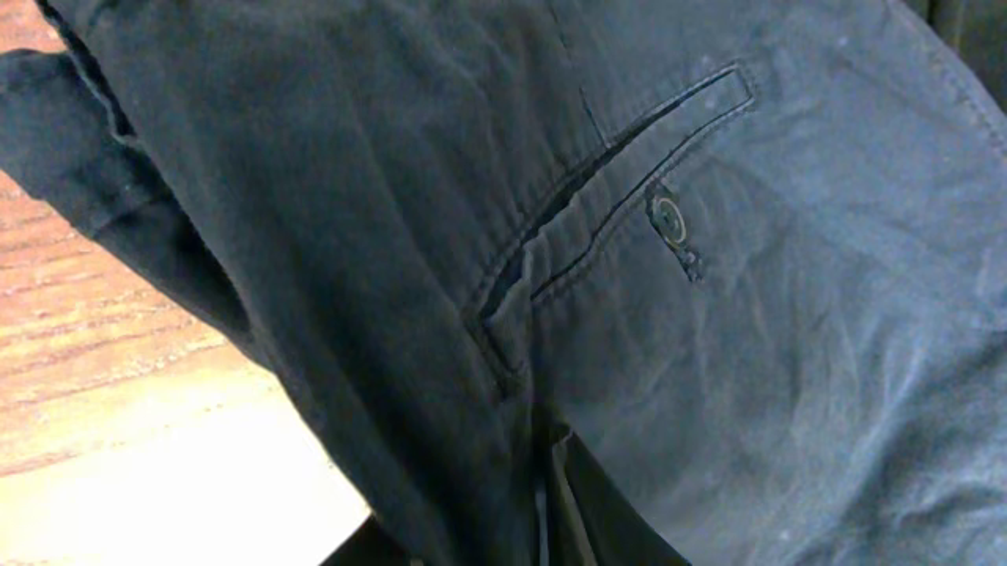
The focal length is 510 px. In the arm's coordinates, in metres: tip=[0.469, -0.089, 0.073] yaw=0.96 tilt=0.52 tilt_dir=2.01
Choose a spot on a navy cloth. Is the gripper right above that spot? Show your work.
Navy cloth: at (627, 214)
Where the gripper would land: (446, 402)
Gap right in the image ≈ 0.060 m
Gap up in the image ≈ 0.059 m
Image right, in the arm's axes = (cos(yaw), sin(yaw)) = (cos(0.96), sin(0.96)) = (0.574, 0.819)
Image up, in the arm's axes = (-sin(yaw), cos(yaw)) = (-0.819, 0.574)
Move = gap right × image right + gap up × image up = 0.060 × (0.574, 0.819) + 0.059 × (-0.819, 0.574) = (-0.014, 0.083) m
Target = tip + move = (0.469, -0.089) + (-0.014, 0.083) = (0.455, -0.006) m
Distance to move = √((-0.014)² + 0.083²) = 0.084 m
Lined up (within 0.02 m)? 0.084 ≥ 0.02, so no
